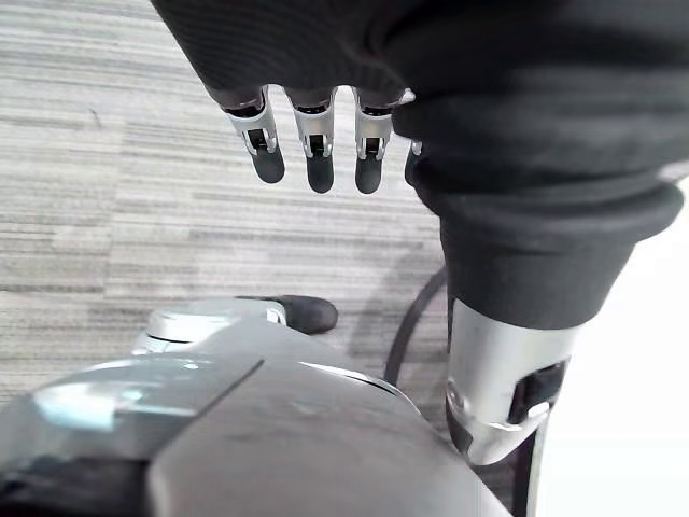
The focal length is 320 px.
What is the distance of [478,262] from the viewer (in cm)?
6.5

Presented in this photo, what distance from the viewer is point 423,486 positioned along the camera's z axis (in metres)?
0.086

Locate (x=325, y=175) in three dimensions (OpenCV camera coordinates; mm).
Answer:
(-18, -58, 204)

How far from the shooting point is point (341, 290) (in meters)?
0.568

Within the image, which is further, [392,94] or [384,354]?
[384,354]

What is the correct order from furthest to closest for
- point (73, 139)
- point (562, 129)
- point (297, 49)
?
point (73, 139) → point (297, 49) → point (562, 129)

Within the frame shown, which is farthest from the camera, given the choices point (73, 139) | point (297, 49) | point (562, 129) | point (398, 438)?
point (73, 139)

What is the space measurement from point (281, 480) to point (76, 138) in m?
0.681

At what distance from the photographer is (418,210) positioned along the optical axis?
24.20 inches

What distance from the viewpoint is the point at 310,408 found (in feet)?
0.356

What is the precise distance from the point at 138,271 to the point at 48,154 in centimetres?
23.8

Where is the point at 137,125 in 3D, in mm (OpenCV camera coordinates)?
(-364, -240, 549)

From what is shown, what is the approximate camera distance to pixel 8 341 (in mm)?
474

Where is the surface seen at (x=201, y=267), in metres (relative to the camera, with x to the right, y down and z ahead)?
(-0.249, -0.001, 0.534)

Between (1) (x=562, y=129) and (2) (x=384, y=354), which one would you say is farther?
(2) (x=384, y=354)

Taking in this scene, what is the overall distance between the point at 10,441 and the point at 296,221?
0.509 m

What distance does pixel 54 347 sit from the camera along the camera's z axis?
19.03 inches

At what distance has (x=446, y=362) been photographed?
1.901 ft

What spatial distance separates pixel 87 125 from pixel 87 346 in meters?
0.357

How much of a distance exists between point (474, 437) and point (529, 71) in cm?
8.7

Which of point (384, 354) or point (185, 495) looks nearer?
point (185, 495)

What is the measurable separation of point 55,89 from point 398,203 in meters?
0.609

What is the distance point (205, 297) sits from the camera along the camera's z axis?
1.730ft
